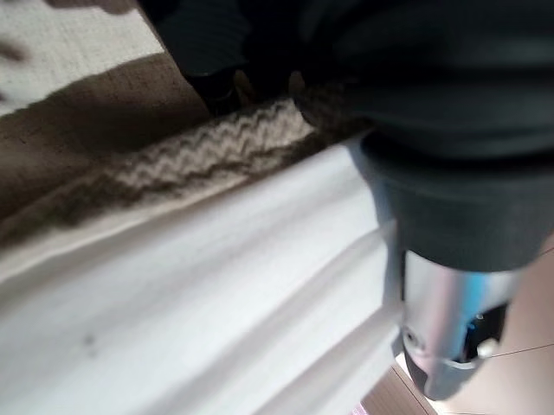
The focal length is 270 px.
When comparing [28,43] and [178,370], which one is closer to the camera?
[178,370]

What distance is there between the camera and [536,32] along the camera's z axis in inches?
2.07

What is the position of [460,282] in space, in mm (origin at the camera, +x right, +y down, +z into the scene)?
(58, 20, 90)

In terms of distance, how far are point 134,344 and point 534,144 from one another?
0.109 metres

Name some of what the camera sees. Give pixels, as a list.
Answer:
- knitted beige blanket (200,156)

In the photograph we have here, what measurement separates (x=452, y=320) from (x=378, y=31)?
9.6 centimetres

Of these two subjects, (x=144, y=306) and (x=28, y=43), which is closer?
(x=144, y=306)

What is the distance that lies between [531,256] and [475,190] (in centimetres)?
3.6

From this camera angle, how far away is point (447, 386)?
0.116 meters

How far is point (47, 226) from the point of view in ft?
0.242

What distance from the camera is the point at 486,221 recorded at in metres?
0.074

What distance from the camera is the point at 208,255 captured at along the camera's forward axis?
0.258 feet

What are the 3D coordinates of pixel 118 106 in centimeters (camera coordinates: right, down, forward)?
(-8.3, -5.8, 13.6)

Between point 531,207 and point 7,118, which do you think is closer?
point 531,207

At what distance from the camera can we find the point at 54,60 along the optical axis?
0.124m

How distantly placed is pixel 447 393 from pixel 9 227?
17.3 cm

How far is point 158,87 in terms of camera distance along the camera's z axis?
0.461 ft

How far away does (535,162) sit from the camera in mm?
63
